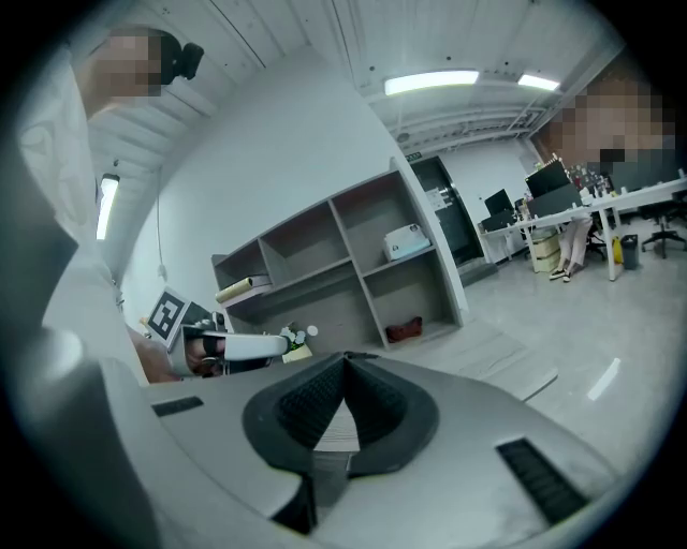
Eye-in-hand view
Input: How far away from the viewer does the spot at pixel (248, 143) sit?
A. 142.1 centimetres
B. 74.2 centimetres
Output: B. 74.2 centimetres
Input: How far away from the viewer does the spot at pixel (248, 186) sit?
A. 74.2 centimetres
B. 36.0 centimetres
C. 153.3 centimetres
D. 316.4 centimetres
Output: A. 74.2 centimetres
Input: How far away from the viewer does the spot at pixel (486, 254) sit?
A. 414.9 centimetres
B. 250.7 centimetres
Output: B. 250.7 centimetres
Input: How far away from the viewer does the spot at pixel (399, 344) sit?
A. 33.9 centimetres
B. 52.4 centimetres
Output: B. 52.4 centimetres
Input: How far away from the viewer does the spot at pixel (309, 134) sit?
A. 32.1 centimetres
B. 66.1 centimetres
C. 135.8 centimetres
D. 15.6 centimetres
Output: B. 66.1 centimetres
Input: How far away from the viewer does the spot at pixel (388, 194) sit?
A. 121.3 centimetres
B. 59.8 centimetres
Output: B. 59.8 centimetres
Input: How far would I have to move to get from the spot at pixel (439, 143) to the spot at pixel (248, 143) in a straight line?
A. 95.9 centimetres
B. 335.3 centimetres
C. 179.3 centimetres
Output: B. 335.3 centimetres
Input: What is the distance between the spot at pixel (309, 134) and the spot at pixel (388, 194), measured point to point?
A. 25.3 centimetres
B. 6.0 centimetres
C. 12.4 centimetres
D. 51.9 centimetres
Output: D. 51.9 centimetres
